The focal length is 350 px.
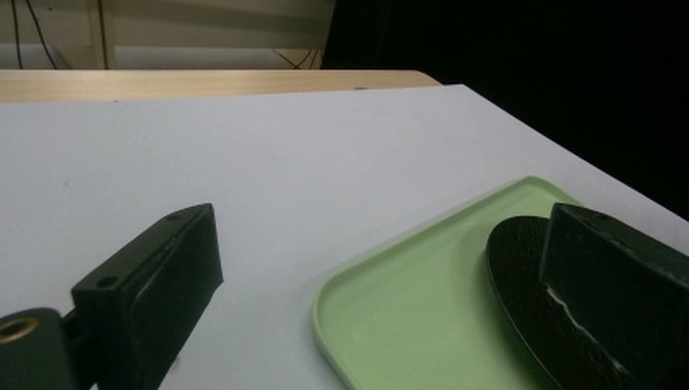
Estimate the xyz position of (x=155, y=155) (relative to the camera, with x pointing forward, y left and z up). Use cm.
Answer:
(26.6, 14.4, 3.0)

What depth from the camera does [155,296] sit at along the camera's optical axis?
6.2 centimetres

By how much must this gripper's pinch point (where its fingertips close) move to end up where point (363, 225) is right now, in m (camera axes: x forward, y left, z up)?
(0.168, -0.005, -0.016)

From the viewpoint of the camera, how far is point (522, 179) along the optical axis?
41.5 centimetres

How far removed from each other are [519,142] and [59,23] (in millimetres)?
1340

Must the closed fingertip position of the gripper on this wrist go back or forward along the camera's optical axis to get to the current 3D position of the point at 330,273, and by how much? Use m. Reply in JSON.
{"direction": "forward", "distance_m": 0.120}

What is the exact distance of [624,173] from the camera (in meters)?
0.960

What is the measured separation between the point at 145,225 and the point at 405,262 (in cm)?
17.4

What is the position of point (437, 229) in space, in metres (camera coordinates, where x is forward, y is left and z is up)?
(0.296, -0.078, -0.029)

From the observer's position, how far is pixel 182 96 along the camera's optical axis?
384 mm

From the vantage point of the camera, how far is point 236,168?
285mm

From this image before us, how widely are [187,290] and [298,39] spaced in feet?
6.700

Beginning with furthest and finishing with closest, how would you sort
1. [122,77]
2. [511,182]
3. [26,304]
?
1. [511,182]
2. [122,77]
3. [26,304]

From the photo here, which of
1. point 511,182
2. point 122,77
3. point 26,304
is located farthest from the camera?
point 511,182

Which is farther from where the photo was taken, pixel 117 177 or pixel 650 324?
pixel 117 177

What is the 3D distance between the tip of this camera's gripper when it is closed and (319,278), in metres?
0.126

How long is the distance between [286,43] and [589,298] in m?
1.995

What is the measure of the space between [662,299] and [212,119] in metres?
0.333

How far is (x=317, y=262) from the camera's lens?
0.238m

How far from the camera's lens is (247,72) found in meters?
0.485

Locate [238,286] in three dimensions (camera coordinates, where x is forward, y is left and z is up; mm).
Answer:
(204, 62, -53)

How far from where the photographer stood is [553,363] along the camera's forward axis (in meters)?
0.207

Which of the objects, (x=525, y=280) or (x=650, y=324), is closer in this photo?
(x=650, y=324)

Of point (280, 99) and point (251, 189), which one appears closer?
point (251, 189)

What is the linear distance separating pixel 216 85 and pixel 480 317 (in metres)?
0.381

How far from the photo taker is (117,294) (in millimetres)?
53

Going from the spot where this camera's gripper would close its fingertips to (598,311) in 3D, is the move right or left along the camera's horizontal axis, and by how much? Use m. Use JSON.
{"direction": "right", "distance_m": 0.046}
